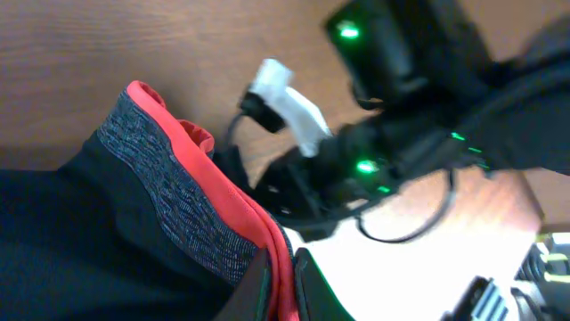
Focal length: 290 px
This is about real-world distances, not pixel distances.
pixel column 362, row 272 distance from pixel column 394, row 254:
6.6 cm
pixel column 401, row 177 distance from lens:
19.2 cm
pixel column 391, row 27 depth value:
15.9 cm
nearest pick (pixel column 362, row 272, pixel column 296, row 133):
pixel column 296, row 133
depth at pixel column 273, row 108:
22.1 cm
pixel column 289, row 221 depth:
22.4 cm
